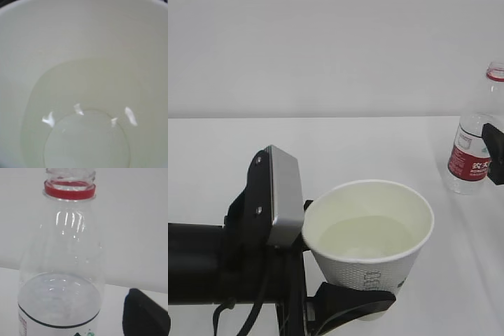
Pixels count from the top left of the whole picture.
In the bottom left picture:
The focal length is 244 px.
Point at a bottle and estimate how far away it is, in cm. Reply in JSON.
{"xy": [61, 301], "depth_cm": 16.0}
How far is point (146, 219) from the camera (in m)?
0.38
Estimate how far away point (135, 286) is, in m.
0.45
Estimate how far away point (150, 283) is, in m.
0.44
